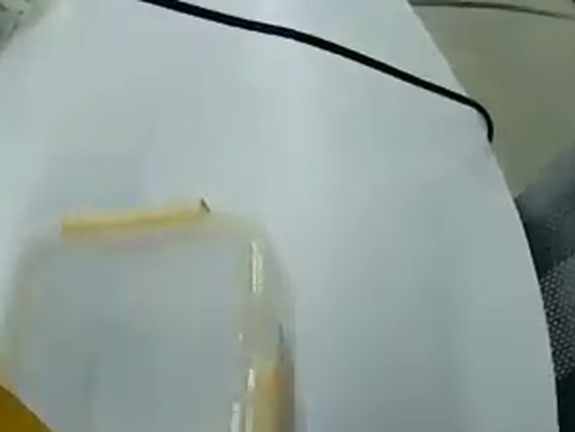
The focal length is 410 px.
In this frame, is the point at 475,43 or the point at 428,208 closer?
the point at 428,208

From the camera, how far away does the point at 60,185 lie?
0.267 m

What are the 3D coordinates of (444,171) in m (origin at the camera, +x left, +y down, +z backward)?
(-0.096, -0.029, -0.235)

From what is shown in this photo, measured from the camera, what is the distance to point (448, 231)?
213 mm

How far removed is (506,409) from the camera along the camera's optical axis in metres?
0.161

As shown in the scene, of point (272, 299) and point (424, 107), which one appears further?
point (424, 107)

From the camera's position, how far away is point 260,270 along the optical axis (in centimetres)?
21.3

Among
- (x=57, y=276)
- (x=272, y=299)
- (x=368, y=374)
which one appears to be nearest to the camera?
(x=368, y=374)

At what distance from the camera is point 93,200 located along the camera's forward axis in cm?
25.4

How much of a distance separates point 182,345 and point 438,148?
0.191 m

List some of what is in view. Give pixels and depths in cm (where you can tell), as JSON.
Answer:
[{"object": "black cable", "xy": [258, 26]}, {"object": "white table", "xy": [221, 136], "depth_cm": 26.8}]

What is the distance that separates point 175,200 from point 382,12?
25.2 centimetres

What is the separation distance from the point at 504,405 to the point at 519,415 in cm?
1.1

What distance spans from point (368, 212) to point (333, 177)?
0.100 feet

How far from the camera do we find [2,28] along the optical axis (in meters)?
0.451

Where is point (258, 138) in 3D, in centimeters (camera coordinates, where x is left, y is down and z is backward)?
(1.8, -5.0, -26.3)

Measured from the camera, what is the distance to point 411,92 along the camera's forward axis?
0.272 metres

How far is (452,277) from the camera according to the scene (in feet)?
0.655
